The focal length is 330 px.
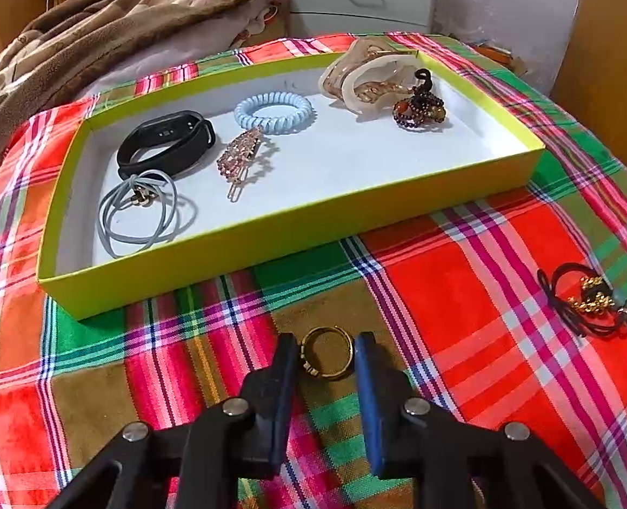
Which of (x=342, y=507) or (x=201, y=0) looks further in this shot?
(x=201, y=0)

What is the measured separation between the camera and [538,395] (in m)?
0.108

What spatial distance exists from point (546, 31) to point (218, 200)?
1429 mm

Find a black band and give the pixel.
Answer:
(165, 144)

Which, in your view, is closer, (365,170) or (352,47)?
(365,170)

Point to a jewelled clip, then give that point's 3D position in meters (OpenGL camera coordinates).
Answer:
(242, 158), at (-0.041, 0.055, -0.184)

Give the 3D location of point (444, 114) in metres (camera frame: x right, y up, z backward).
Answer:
(0.092, 0.101, -0.209)

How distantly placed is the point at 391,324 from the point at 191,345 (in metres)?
0.081

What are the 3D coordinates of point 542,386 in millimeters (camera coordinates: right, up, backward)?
(99, -57, -111)

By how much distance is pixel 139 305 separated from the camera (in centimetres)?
13.6

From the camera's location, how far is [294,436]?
0.349ft

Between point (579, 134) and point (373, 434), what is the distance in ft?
1.086

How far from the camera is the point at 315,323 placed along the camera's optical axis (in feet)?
0.428

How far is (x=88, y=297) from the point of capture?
0.120 meters

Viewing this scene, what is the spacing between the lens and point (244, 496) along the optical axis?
0.301 feet

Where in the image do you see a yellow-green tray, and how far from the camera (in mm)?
[307, 215], 130 mm

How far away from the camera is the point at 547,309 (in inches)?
5.22

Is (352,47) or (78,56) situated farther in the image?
(78,56)

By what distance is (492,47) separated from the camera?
0.895 m

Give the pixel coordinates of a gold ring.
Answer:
(326, 354)

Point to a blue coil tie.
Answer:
(274, 112)

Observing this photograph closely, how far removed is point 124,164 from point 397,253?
0.163 m

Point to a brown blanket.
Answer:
(32, 65)
